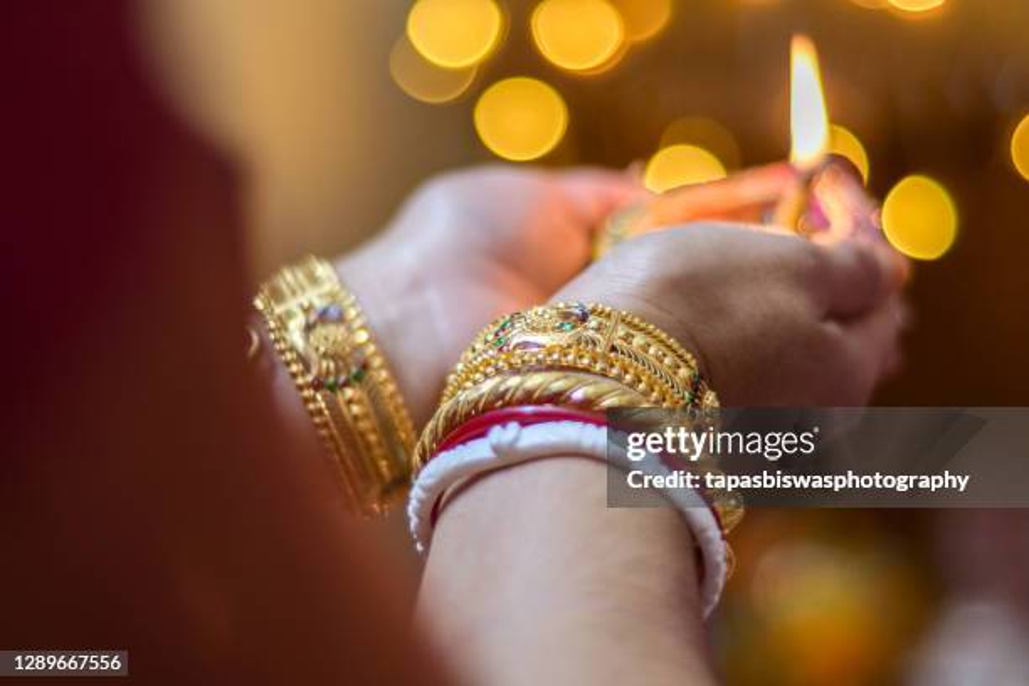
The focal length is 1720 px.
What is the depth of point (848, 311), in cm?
48.6
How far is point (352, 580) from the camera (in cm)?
28.7
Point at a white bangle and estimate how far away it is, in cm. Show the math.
Position in the image: (562, 446)
Edge pixels: (431, 459), (717, 523)
Size in the image = √((717 - 431)² + (523 - 459)²) = 293 px
True size ≈ 6.3 cm
Depth = focal length × true size / size in the image = 1720 × 6.3 / 293 = 37.0 cm
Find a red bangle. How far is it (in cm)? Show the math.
Position in the image: (517, 417)
Edge pixels: (439, 443), (601, 414)
Size in the image = √((601 - 439)² + (443 - 414)²) = 165 px
True size ≈ 3.6 cm
Depth = focal length × true size / size in the image = 1720 × 3.6 / 165 = 37.5 cm
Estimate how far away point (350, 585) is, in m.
0.29
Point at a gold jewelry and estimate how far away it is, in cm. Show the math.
Position in the image: (574, 374)
Edge pixels: (459, 364), (712, 390)
Size in the image = √((712 - 459)² + (390 - 364)²) = 254 px
True size ≈ 5.7 cm
Depth = focal length × true size / size in the image = 1720 × 5.7 / 254 = 38.6 cm
